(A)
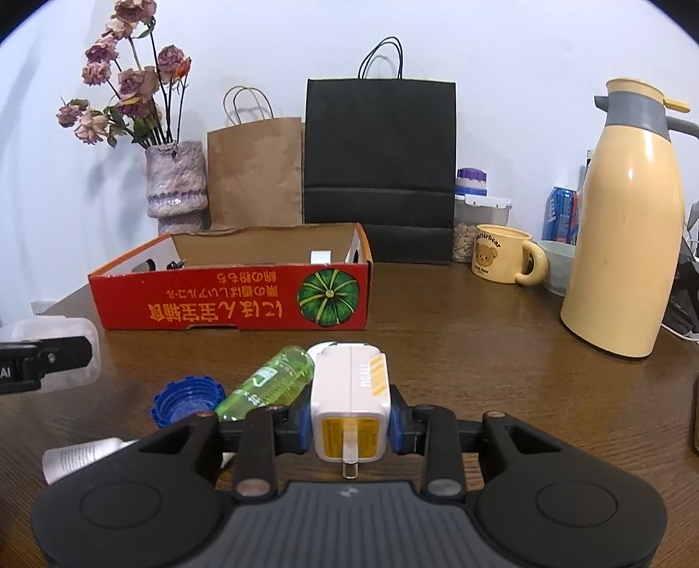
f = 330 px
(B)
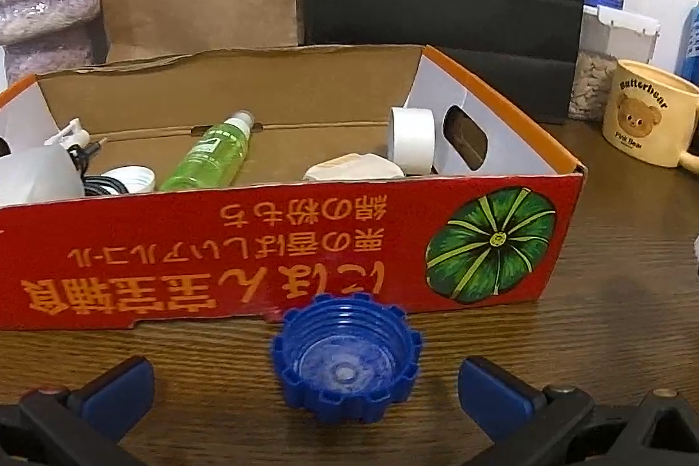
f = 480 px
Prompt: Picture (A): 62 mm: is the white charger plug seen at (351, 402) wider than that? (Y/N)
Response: N

